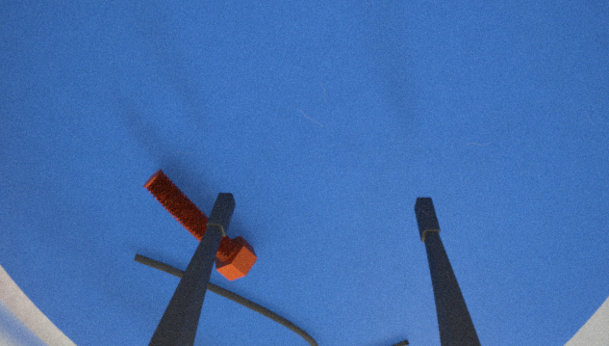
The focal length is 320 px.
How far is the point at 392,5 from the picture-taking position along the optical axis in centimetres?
11.9

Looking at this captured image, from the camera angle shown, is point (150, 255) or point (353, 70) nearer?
point (353, 70)

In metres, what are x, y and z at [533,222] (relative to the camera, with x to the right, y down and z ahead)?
(0.159, 0.037, 0.180)

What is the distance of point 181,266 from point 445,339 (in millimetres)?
208

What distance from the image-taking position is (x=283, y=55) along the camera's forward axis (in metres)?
0.14

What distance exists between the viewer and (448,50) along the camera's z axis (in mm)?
127

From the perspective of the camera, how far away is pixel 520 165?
15.6 cm

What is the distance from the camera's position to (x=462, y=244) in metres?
0.20

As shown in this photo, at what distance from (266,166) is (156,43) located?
0.290 ft

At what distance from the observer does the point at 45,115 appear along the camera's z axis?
0.17 metres

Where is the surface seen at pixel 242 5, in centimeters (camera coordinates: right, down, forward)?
(-2.9, -7.4, 12.6)

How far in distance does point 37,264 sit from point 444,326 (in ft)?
1.52

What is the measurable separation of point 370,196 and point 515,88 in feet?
0.33

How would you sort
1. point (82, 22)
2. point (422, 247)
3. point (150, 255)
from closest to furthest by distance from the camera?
point (82, 22), point (422, 247), point (150, 255)

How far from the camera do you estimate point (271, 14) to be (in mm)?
128

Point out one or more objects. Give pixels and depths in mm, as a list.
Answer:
- bolt (195, 222): 182 mm

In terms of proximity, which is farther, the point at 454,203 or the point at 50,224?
the point at 50,224

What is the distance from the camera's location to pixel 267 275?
0.23 m
